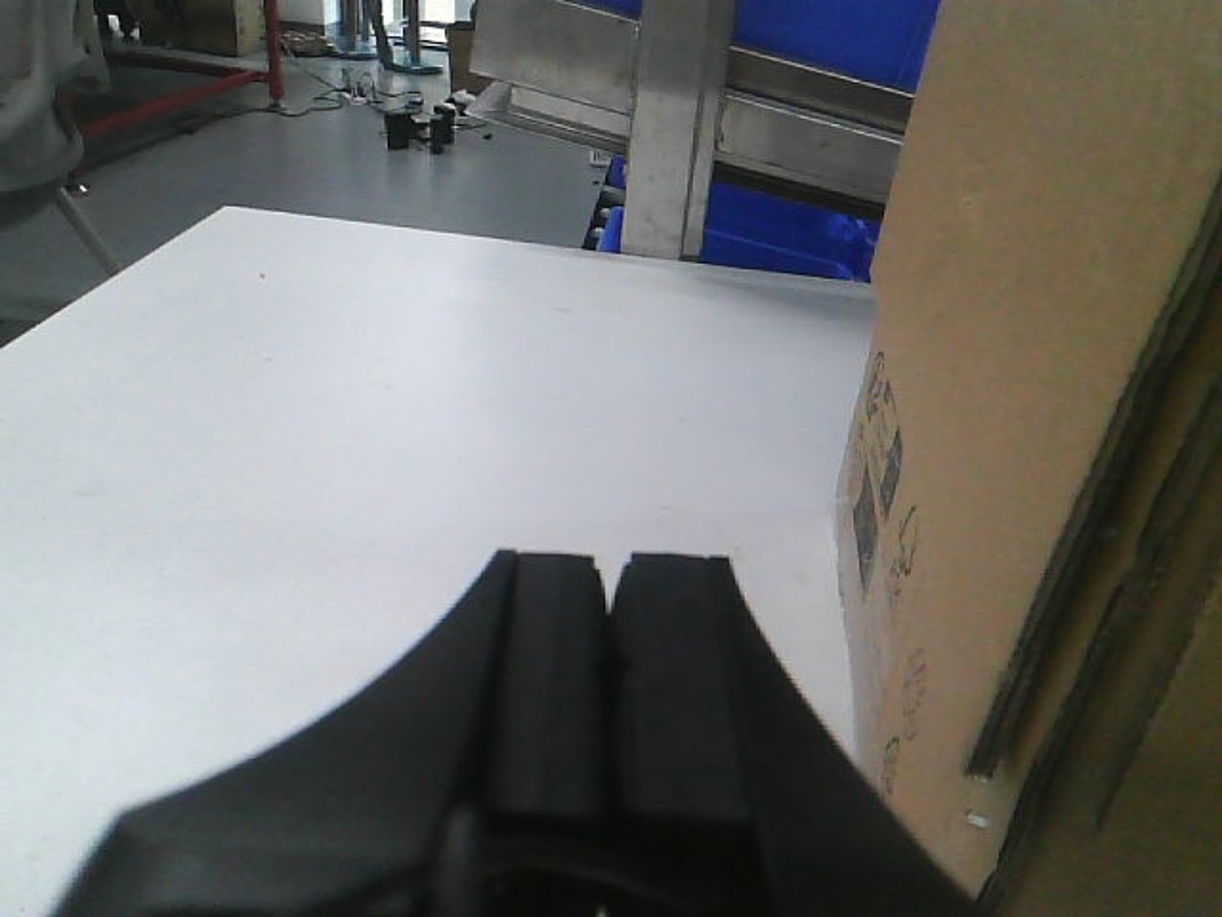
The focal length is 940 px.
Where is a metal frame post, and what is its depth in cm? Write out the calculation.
Position in the image: (678, 115)
Edges: (633, 121), (712, 131)
Apparent span = √((712 - 633)² + (131 - 121)²) = 80 px
Physical span ≈ 6.1 cm
Distance = focal length × physical span / apparent span = 940 × 6.1 / 80 = 71.7 cm
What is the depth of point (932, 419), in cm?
25.3
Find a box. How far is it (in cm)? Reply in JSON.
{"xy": [1051, 383], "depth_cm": 16.5}
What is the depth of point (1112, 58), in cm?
16.7
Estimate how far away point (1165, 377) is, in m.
0.13
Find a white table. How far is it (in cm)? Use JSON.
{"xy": [384, 423], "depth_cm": 48.6}
